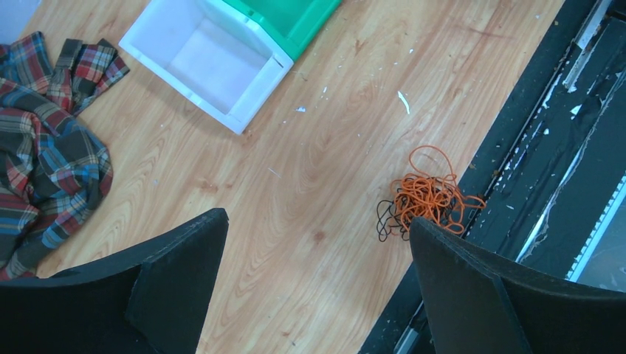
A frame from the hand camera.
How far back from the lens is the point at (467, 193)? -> 39.8 centimetres
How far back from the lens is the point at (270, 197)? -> 42.8 centimetres
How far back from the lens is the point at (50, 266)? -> 45.9 centimetres
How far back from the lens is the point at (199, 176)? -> 44.5 centimetres
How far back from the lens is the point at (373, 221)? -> 40.7 centimetres
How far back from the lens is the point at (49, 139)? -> 45.7 centimetres
